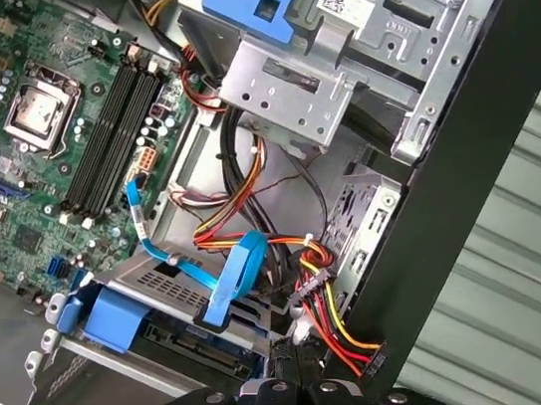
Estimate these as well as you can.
Prompt: What's the depth to the point at <166, 361>, in inches?
Response: Somewhere near 8.4 inches.

Prompt: Tell me the distance from the viewpoint to the point at <90, 42>. Answer in inches.
Response: 13.4 inches from the camera.

Prompt: How far into the scene is the point at <475, 126>, counting from the camera, in inches?
Response: 7.3 inches or so.

Prompt: how far away is the point at <166, 361> from the point at <370, 43>
Answer in inches.
Response: Best guess: 7.8 inches.

Prompt: So how far away from us is the point at <462, 62> in this picture, in inches?
Response: Around 7.4 inches.

Prompt: At what distance from the camera does the point at <370, 43> appear, in inches?
Response: Maybe 7.6 inches.

Prompt: Now find how far the point at <441, 211> is from the point at <90, 42>. Answer in inches.
Response: Best guess: 12.4 inches.

